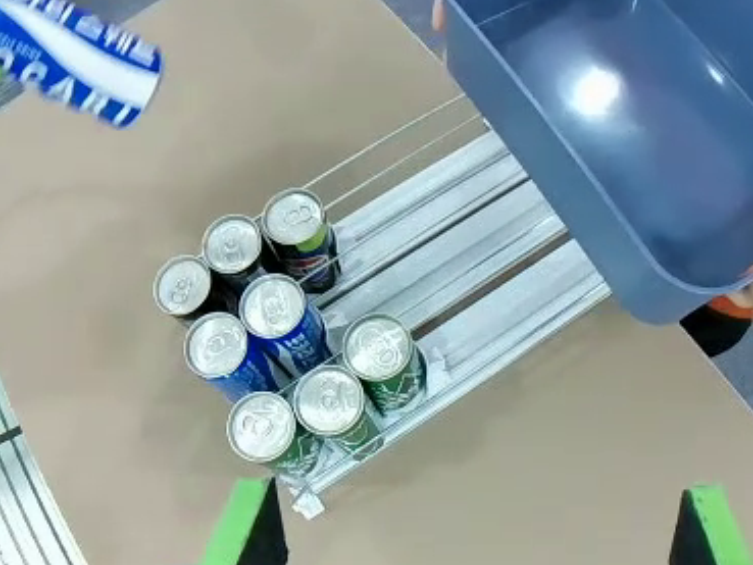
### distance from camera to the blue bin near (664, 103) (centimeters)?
53 centimeters

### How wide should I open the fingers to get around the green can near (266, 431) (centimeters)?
5 centimeters

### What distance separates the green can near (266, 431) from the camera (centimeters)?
51 centimeters

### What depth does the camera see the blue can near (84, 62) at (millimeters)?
344 millimeters

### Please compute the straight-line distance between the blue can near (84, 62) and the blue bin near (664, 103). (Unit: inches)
16 inches

